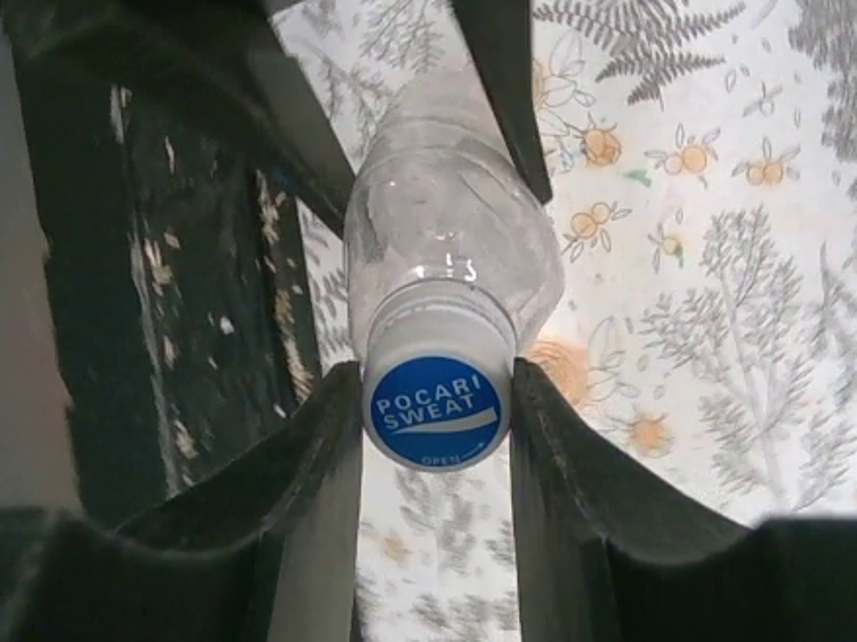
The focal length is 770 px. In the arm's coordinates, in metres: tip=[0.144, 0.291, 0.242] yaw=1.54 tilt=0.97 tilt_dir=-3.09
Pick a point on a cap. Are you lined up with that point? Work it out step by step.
Cap: at (440, 354)
Going straight down, the gripper lands at: (440, 378)
Gap right in the image ≈ 0.002 m
Gap up in the image ≈ 0.004 m
Image right, in the arm's axes = (cos(yaw), sin(yaw)) = (cos(1.54), sin(1.54)) = (0.031, 1.000)
Image up, in the arm's axes = (-sin(yaw), cos(yaw)) = (-1.000, 0.031)
Move = gap right × image right + gap up × image up = 0.002 × (0.031, 1.000) + 0.004 × (-1.000, 0.031) = (-0.004, 0.002) m
New position = tip + move = (0.144, 0.291) + (-0.004, 0.002) = (0.140, 0.293) m
Distance to move = √((-0.004)² + 0.002²) = 0.004 m
Lined up (within 0.02 m)? 0.004 < 0.02, so yes
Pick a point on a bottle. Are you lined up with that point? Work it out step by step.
Bottle: at (453, 252)
Going straight down, the gripper lands at: (440, 378)
Gap right in the image ≈ 0.001 m
Gap up in the image ≈ 0.027 m
Image right, in the arm's axes = (cos(yaw), sin(yaw)) = (cos(1.54), sin(1.54)) = (0.031, 1.000)
Image up, in the arm's axes = (-sin(yaw), cos(yaw)) = (-1.000, 0.031)
Move = gap right × image right + gap up × image up = 0.001 × (0.031, 1.000) + 0.027 × (-1.000, 0.031) = (-0.027, 0.002) m
New position = tip + move = (0.144, 0.291) + (-0.027, 0.002) = (0.117, 0.293) m
Distance to move = √((-0.027)² + 0.002²) = 0.027 m
Lined up (within 0.02 m)? 0.027 ≥ 0.02, so no
